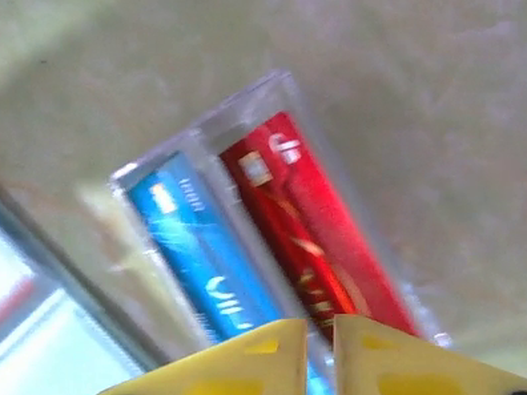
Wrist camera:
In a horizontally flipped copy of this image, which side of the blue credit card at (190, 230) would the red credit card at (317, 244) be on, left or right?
left
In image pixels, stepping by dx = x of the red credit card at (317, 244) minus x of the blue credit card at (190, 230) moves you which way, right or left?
right
